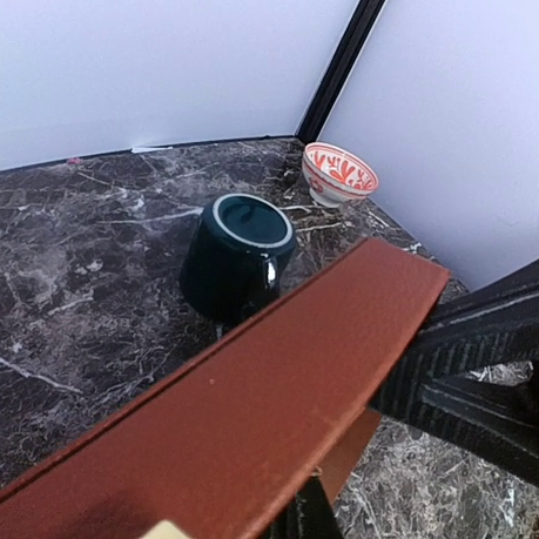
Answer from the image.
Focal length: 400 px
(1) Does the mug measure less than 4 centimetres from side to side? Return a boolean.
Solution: false
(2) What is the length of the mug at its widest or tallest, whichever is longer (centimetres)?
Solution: 11.3 centimetres
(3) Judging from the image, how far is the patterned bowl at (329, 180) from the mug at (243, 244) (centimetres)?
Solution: 24.5 centimetres
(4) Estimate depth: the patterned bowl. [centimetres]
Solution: 51.3 centimetres
